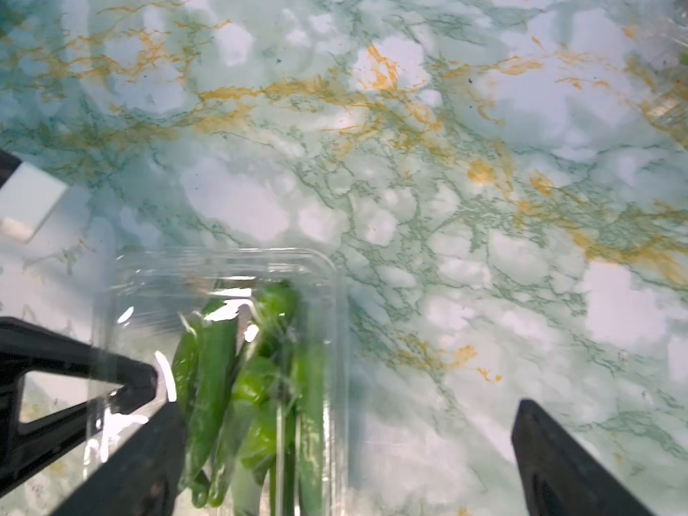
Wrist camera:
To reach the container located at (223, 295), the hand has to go left.
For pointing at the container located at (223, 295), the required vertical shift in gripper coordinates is down.
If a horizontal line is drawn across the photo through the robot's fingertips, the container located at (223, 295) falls above it.
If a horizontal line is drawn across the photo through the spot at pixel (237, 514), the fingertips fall above it.
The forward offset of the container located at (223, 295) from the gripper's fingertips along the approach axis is 136 mm.
